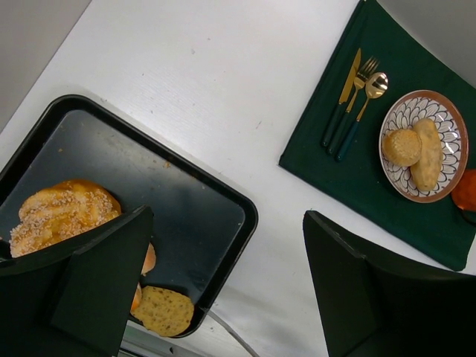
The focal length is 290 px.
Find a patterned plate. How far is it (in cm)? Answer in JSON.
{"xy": [419, 104], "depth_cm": 54.1}
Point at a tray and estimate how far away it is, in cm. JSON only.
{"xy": [205, 222], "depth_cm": 46.4}
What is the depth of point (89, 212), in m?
0.349
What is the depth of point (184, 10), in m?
0.449
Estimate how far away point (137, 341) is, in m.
0.424
